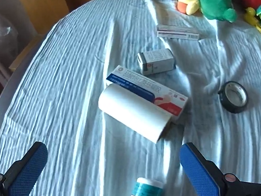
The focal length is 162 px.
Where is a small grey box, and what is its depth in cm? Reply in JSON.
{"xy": [156, 61], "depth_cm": 25.7}
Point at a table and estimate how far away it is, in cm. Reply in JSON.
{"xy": [54, 101], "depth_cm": 28.5}
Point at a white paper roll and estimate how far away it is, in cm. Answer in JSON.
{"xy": [134, 116], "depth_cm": 20.2}
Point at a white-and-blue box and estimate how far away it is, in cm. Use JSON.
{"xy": [147, 93], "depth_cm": 23.3}
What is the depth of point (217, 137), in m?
0.193
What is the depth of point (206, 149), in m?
0.190
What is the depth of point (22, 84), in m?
0.330
